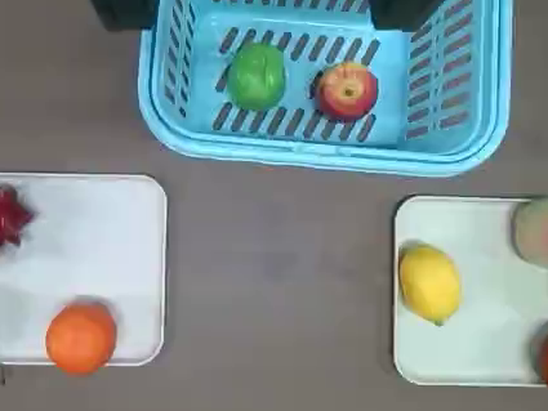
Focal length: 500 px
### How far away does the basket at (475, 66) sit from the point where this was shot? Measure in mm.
467 mm

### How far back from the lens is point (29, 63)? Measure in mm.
566 mm

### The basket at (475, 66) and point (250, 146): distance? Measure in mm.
222 mm

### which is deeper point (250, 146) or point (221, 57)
Point (221, 57)

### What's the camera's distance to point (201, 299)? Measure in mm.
588 mm

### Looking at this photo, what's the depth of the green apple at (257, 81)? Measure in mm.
525 mm

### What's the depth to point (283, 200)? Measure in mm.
600 mm

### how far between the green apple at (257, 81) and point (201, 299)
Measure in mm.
259 mm

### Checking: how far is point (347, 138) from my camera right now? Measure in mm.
610 mm

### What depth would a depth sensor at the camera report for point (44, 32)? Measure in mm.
569 mm

